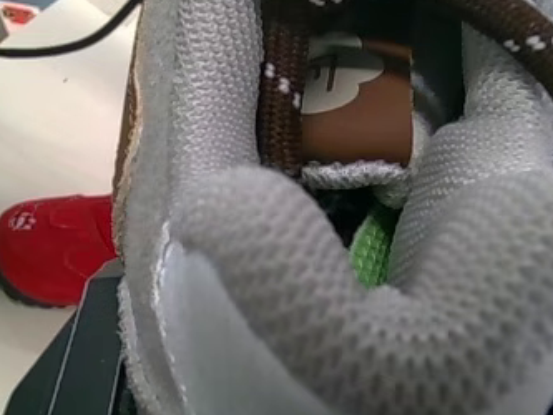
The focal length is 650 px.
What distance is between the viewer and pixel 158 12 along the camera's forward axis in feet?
0.237

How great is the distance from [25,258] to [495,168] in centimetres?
33.3

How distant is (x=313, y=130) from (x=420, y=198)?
1.4 centimetres

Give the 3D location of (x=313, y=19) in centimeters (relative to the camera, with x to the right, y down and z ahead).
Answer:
(0.4, -2.2, 7.6)

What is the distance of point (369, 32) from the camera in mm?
80

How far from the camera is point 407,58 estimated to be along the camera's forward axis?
0.079m

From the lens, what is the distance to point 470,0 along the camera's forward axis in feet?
0.236

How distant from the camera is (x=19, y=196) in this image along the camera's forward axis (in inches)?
16.43

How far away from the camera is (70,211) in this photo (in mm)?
387

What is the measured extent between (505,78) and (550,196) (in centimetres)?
2.0

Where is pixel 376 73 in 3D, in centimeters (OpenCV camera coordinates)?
(1.2, -1.6, 7.8)

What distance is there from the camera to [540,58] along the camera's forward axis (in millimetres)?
71

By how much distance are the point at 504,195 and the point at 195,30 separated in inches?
1.39

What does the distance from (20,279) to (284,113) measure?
32.0 centimetres

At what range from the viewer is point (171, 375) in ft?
0.196

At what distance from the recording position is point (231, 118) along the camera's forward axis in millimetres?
68

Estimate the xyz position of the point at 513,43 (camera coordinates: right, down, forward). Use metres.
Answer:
(0.025, -0.018, 0.072)

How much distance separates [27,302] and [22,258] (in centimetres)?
3.4
